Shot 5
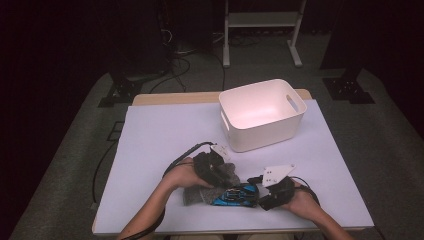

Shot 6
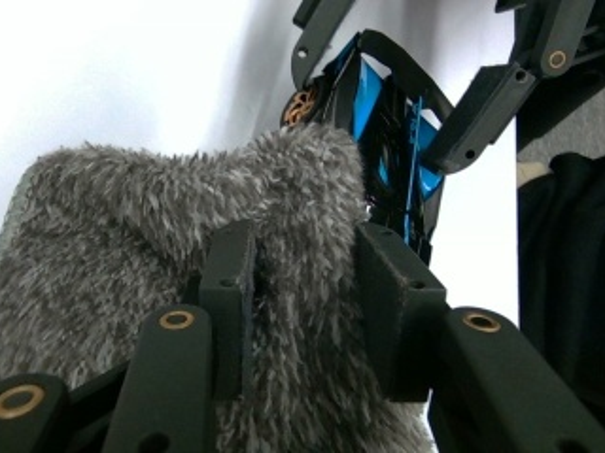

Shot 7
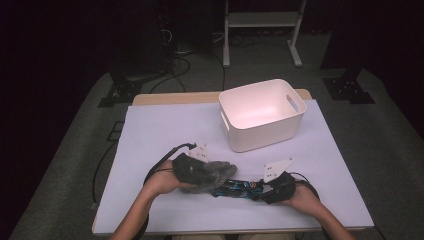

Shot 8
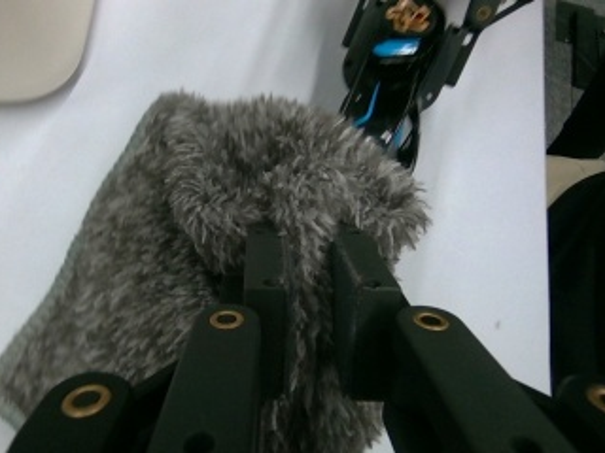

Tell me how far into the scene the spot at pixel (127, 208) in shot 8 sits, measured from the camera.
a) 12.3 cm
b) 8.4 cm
a
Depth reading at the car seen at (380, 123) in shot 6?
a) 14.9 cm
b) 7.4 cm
a
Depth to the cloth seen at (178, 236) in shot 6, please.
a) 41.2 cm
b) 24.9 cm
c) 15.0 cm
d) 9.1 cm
d
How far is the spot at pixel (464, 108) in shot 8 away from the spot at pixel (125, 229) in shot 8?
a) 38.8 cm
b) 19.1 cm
b
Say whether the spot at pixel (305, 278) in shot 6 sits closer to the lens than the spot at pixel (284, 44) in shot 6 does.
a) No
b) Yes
b
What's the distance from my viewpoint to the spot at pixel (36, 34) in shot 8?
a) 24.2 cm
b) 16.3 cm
b
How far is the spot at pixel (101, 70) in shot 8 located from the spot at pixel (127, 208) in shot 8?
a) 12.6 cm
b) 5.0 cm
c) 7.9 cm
a
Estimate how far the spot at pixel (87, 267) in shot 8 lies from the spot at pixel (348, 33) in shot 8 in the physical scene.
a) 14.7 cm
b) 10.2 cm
a
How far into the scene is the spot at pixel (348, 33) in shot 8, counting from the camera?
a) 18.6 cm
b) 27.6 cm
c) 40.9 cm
a
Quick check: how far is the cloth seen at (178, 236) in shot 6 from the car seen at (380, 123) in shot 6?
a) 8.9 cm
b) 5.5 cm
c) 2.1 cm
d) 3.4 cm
a
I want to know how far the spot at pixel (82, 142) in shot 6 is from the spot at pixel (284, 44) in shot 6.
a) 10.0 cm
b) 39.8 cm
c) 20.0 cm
a
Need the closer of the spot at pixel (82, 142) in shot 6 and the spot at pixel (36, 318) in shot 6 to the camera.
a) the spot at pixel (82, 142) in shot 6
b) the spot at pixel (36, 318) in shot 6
b
